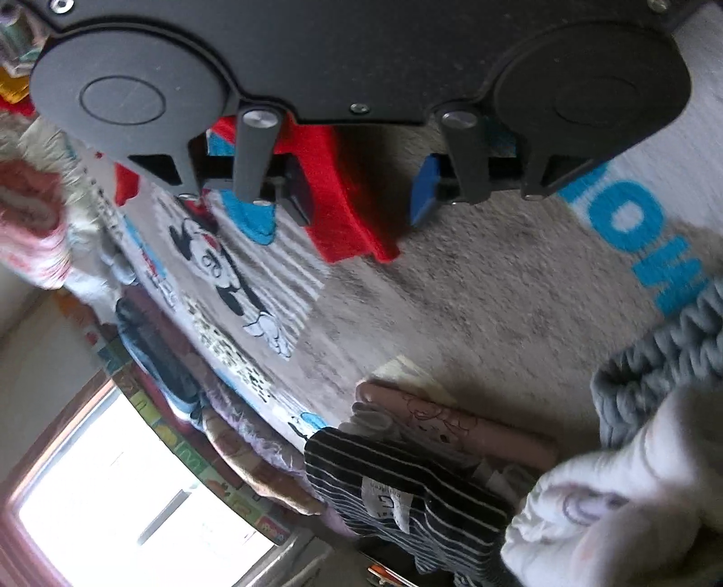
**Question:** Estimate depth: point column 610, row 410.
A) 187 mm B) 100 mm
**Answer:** B) 100 mm

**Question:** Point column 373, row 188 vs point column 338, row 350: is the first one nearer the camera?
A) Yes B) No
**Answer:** A) Yes

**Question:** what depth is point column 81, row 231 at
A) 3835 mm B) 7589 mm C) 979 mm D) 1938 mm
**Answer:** C) 979 mm

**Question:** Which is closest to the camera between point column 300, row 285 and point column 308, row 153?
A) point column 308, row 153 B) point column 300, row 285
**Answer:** A) point column 308, row 153

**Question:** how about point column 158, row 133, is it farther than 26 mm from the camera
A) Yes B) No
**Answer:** A) Yes

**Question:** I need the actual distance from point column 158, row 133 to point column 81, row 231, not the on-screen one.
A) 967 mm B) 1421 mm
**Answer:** B) 1421 mm

